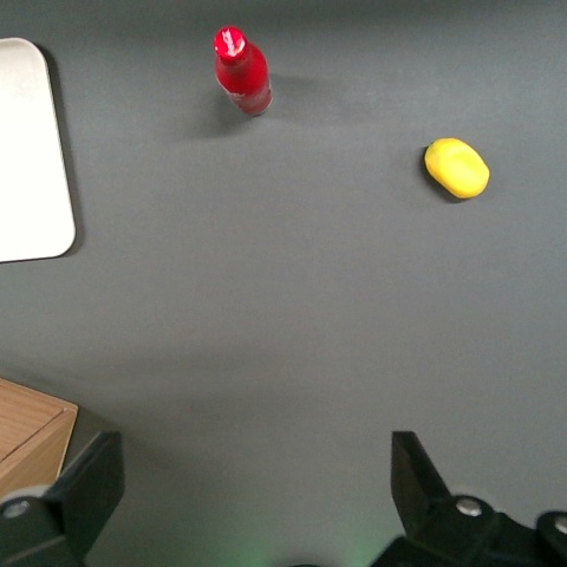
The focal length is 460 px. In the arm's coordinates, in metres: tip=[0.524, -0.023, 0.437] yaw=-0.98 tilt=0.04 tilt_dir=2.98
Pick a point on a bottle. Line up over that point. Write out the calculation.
Bottle: pixel (242, 73)
Spot straight below the gripper: (283, 271)
Offset right in the picture ≈ -0.030 m
Offset up in the picture ≈ 0.203 m
Picture right, in the arm's axes = (cos(yaw), sin(yaw)) = (cos(-0.98), sin(-0.98)) = (0.557, -0.830)
Picture up, in the arm's axes = (-sin(yaw), cos(yaw)) = (0.830, 0.557)
Move = offset right × picture right + offset up × picture up = -0.030 × (0.557, -0.830) + 0.203 × (0.830, 0.557) = (0.152, 0.138) m
New position = tip + move = (0.524, -0.023) + (0.152, 0.138) = (0.676, 0.115) m
Length of the move = √(0.152² + 0.138²) = 0.205 m
Lined up already (within 0.02 m)? 0.205 ≥ 0.02, so no
